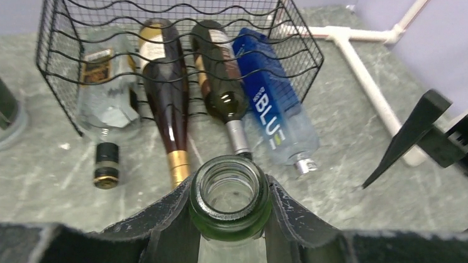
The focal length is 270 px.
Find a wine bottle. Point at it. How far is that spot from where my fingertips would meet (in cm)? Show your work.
Where the fingertips would meet: pixel (236, 179), depth ≈ 14.9 cm
Wine bottle: pixel (165, 68), depth ≈ 42.0 cm
Forward = object depth − fingertip depth = 42.0 − 14.9 = 27.1 cm
Right of the fingertips ≈ -12.1 cm
Down from the fingertips ≈ -14.0 cm
Total distance = √(forward² + right² + down²) = √(27.1² + (-12.1)² + (-14.0)²) = 32.8 cm
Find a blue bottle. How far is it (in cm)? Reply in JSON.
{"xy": [287, 130], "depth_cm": 40.0}
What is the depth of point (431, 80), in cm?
70.2
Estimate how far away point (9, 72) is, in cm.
44.8
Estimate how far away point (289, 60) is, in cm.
61.5
